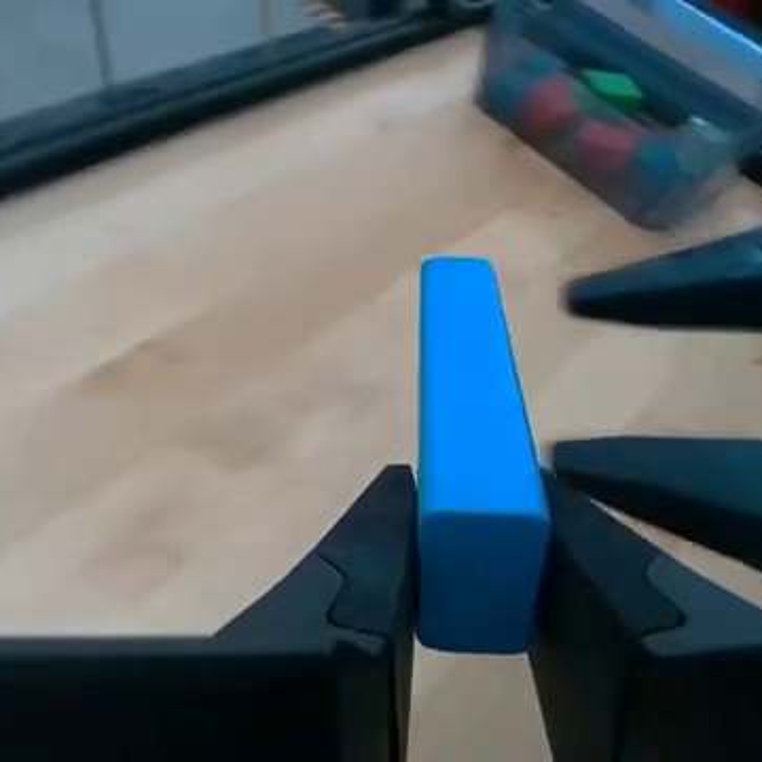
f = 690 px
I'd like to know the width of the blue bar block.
14 mm

